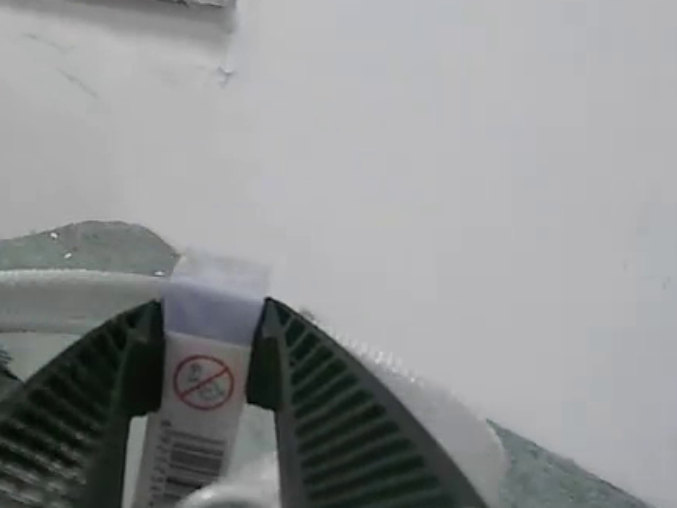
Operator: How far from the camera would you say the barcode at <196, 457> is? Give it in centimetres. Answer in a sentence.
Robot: The barcode at <196, 457> is at a depth of 13.3 centimetres.
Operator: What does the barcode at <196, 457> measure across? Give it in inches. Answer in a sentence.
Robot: The physical width of the barcode at <196, 457> comes out to 0.4 inches.
